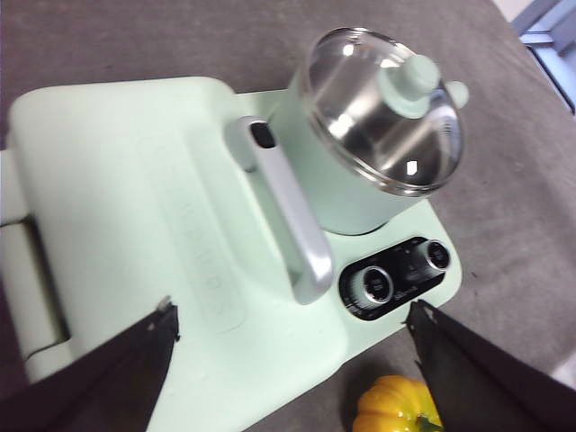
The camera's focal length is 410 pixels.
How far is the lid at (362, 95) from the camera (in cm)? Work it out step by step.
True size ~ 15.0 cm
Endpoints: (308, 58), (458, 161)
Size in pixels = sqrt((458 - 308)**2 + (161 - 58)**2) = 182 px
Depth = focal length * true size / size in pixels = 410 * 15.0 / 182 = 33.8 cm
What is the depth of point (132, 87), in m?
0.305
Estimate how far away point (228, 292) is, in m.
0.269
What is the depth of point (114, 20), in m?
0.434
